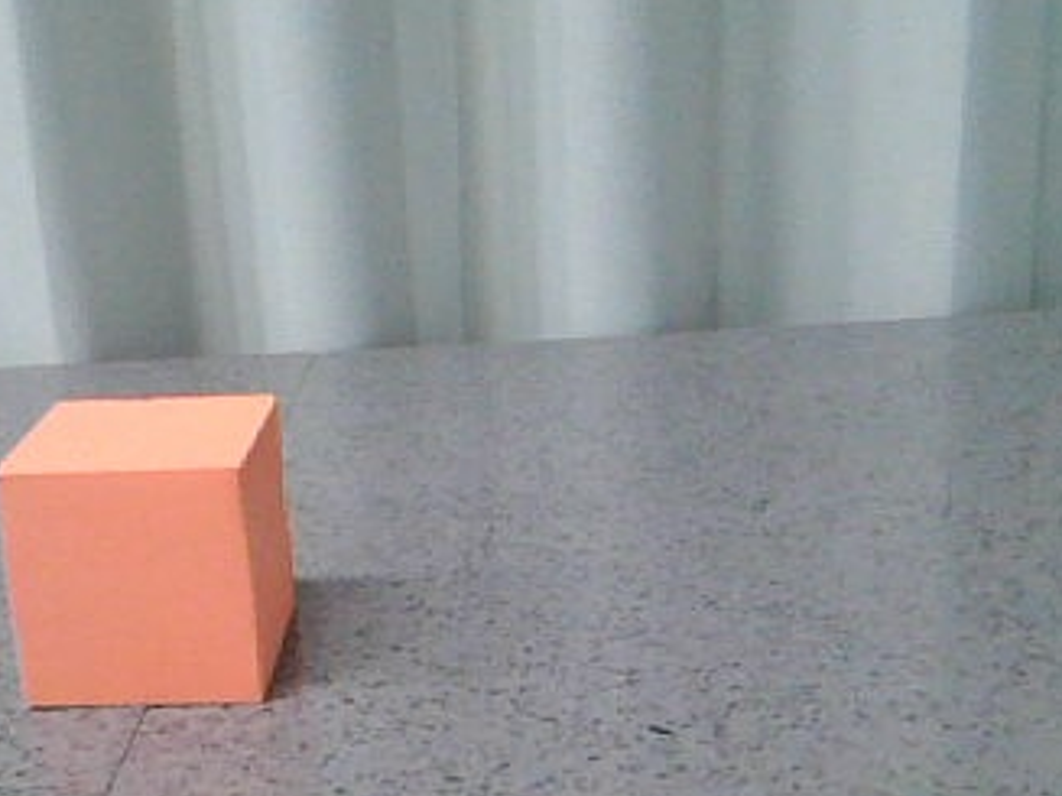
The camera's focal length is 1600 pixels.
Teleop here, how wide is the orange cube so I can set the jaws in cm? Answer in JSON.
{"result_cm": 7.4}
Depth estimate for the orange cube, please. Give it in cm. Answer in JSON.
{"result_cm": 37.9}
